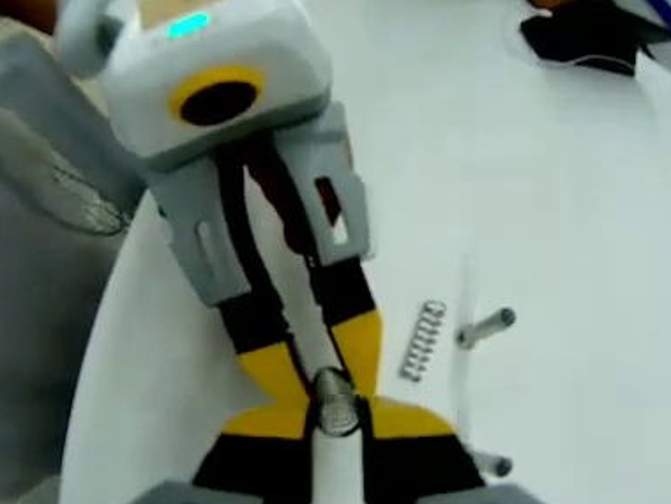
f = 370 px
Nearer to camera: the spot at (69, 147), or the spot at (226, 303)? Answer in a sentence.

Measured from the camera, the closer of the spot at (69, 147) and the spot at (226, 303) is the spot at (226, 303).

Which is the closer of the two, the spot at (246, 252) or the spot at (128, 497)? Answer in a sentence.

Of the spot at (246, 252) and the spot at (128, 497), the camera is closer to the spot at (246, 252).

Identify the one closer to the camera: the spot at (180, 195) or the spot at (539, 202). Answer in a sentence.

Checking the spot at (180, 195) against the spot at (539, 202), the one with less depth is the spot at (180, 195).

How far into the scene is the spot at (83, 259), counting from the camera in millimetres? Roughly is fine. Answer in a sentence.

In this image, the depth of the spot at (83, 259) is roughly 274 mm.

dist the spot at (226, 303) to the spot at (539, 202) in millimetres? Roughly is fine. Answer in a sentence.

The actual distance between the spot at (226, 303) and the spot at (539, 202) is close to 268 mm.

